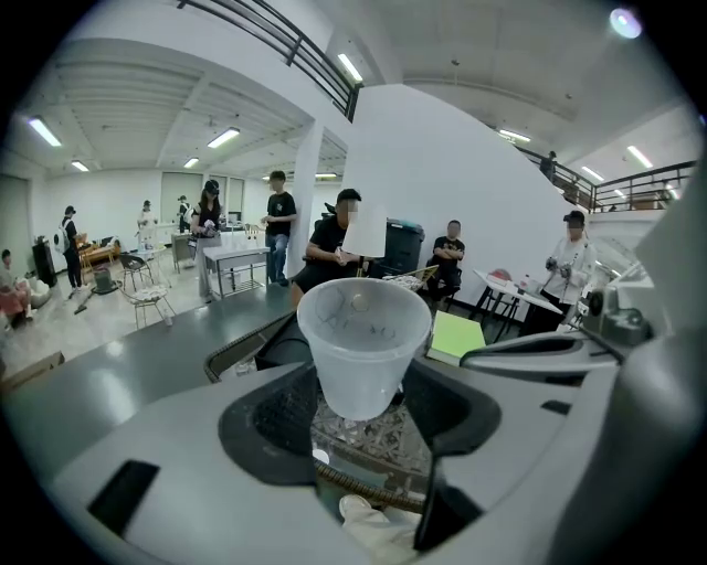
the surface at (224, 301) distance from viewpoint ... 5.2 feet
farther target (the cup at (361, 342), the surface at (283, 257)) ... The surface at (283, 257)
the surface at (208, 308) range from camera ... 4.6 feet
